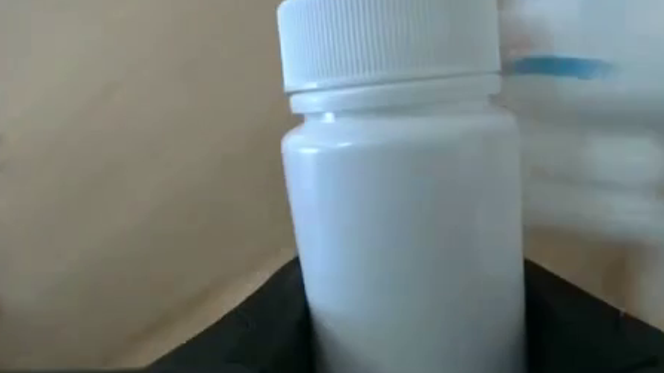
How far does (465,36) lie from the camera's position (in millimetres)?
70

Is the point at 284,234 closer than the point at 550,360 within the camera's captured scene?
No

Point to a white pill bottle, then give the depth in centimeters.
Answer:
[400, 198], 7.0 centimeters

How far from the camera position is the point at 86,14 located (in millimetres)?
145

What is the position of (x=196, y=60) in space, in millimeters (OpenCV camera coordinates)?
(-39, -36, 142)

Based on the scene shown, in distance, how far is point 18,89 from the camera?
6.05 inches

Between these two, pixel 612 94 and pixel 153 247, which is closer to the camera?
pixel 612 94

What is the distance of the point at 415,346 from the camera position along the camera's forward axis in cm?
7.4

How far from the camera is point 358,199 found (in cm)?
7.2

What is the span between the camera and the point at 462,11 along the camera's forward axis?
0.229 feet

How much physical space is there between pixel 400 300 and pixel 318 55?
3.9 centimetres

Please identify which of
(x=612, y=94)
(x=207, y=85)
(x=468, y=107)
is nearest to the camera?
(x=468, y=107)

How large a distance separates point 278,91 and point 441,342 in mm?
90

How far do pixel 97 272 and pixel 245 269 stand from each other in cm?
5.0

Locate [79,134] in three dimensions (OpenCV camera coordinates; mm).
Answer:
(-77, -16, 153)

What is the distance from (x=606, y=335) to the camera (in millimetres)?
65

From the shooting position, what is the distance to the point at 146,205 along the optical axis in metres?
0.153
